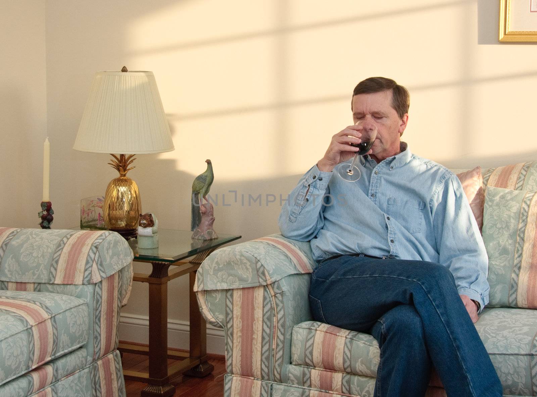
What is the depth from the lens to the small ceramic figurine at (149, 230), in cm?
223.2
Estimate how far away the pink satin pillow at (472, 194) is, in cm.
201.6
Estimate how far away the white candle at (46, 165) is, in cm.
227.7
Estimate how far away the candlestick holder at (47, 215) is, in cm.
231.1
